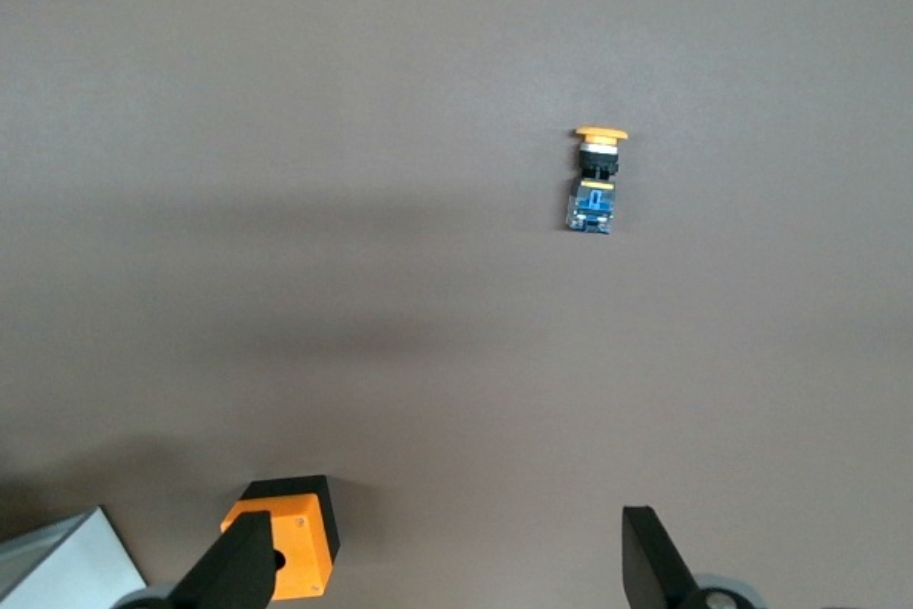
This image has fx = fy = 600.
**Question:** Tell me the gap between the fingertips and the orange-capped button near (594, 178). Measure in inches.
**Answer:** 12.9 inches.

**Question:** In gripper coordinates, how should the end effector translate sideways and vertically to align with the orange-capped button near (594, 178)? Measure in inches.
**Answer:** Right 3.7 inches, then up 4.7 inches.

